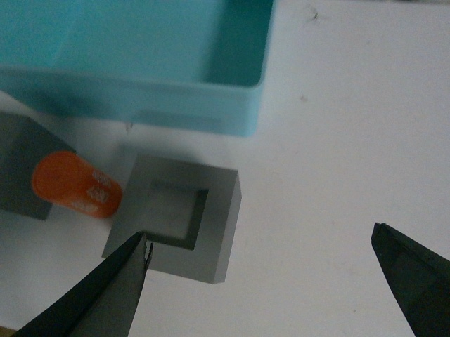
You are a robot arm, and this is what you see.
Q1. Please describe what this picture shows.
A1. Two dark fingers extend over a white surface on which there are a teal container, two grey blocks, one with a square recess, and an orange cylindrical object with pale lettering.

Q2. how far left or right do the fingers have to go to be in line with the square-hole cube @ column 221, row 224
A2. 1.1 cm left

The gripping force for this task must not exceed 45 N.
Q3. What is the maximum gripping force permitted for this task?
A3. 45 N

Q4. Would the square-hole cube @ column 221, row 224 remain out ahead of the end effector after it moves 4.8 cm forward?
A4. yes

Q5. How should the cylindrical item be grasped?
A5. Gently, across its curved sides.

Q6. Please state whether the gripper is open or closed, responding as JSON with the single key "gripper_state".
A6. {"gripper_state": "open"}

